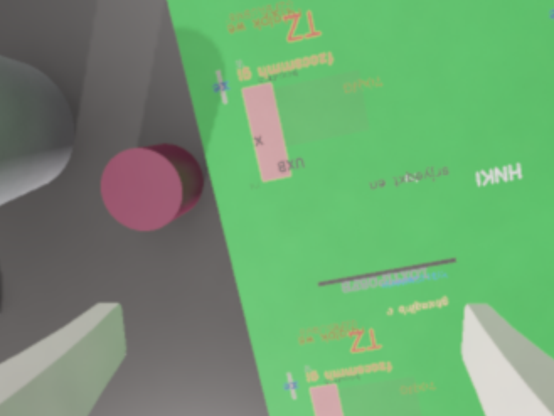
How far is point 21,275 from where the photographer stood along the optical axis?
25.1cm

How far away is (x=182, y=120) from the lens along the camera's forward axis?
0.231m

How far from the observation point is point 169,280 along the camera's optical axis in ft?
0.795

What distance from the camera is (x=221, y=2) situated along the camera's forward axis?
212mm

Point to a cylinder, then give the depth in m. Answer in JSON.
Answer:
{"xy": [152, 186], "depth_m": 0.206}

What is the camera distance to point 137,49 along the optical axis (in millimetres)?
229

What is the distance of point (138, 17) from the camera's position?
22.6 cm

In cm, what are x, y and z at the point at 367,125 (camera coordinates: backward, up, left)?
(-21.1, 2.9, -3.3)

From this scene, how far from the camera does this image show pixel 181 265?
24.0cm

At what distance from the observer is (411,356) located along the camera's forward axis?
0.223 m

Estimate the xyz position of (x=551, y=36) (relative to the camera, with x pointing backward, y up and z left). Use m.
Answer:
(-0.198, 0.058, -0.094)

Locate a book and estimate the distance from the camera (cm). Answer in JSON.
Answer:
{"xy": [428, 117], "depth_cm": 20.8}
